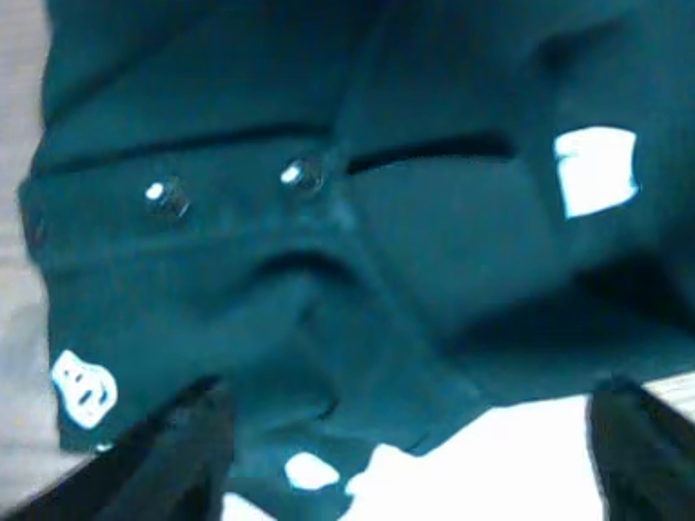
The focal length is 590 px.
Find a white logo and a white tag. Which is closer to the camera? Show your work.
White logo: pixel (84, 387), depth ≈ 19.0 cm
White tag: pixel (594, 169), depth ≈ 21.7 cm
Comparison: 19.0 < 21.7
Closer: white logo
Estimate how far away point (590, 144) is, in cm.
21.5
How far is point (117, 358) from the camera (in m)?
0.189
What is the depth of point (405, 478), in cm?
25.8
